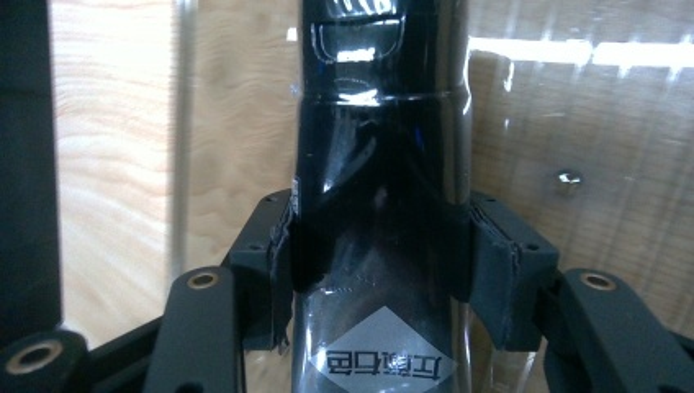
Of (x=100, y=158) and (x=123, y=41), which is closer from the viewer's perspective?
(x=123, y=41)

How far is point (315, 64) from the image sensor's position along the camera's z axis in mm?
76

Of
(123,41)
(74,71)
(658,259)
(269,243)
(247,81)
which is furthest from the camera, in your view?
(74,71)

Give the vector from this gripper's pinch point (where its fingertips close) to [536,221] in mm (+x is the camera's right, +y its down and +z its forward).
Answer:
(52, 2, 1)

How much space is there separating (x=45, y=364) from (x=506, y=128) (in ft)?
0.401

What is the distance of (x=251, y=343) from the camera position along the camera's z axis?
0.074 metres

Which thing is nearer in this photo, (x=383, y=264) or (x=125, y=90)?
(x=383, y=264)

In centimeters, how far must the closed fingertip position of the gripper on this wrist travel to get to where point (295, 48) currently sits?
8.3

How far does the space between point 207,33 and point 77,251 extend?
21.5 centimetres

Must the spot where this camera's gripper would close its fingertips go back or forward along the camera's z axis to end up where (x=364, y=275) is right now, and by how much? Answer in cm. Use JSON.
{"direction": "back", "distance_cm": 3.4}

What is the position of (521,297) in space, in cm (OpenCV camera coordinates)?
(3.5, 2.0, 7.1)

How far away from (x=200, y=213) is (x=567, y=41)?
0.179 m

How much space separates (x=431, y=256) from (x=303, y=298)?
0.031 meters

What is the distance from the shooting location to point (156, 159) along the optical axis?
0.678 feet

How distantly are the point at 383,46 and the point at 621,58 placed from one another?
7.3 cm

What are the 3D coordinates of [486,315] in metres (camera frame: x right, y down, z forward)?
(0.032, 0.027, 0.080)

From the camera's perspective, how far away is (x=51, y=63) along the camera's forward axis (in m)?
0.250

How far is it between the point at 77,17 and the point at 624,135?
295mm

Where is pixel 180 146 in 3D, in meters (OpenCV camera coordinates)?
(-0.090, -0.027, 0.194)

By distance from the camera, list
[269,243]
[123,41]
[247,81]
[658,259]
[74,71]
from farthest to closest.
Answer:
[74,71], [123,41], [247,81], [658,259], [269,243]

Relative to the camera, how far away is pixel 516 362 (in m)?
0.116

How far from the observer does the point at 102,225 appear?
250 mm

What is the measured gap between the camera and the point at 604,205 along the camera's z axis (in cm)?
10.4

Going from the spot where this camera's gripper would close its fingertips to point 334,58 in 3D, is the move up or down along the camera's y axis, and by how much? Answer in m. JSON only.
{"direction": "up", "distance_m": 0.035}

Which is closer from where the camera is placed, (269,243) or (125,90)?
(269,243)

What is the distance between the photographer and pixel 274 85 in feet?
0.513

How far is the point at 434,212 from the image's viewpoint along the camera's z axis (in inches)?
3.03
